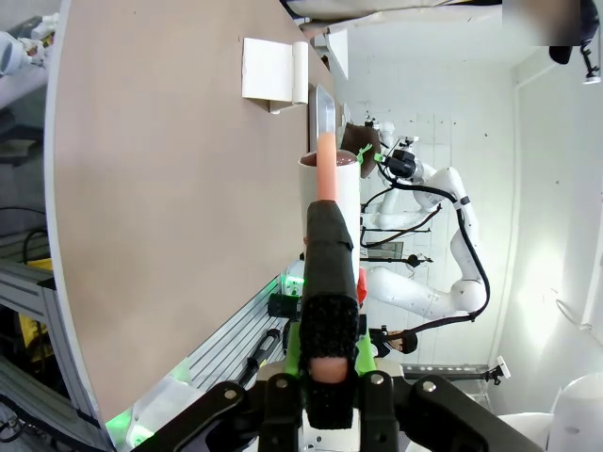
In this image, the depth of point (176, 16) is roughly 12.4 inches.
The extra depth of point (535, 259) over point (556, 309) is 22.1 inches.
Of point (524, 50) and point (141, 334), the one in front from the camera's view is point (141, 334).
